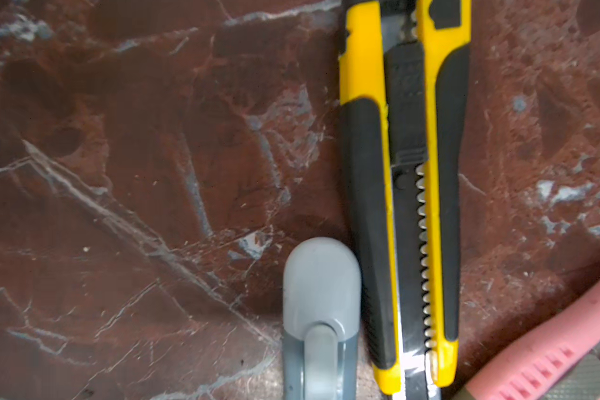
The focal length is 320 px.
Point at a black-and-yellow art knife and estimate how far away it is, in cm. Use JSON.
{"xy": [406, 34], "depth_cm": 9.8}
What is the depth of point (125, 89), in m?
0.114
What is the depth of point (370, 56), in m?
0.094
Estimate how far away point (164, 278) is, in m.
0.126
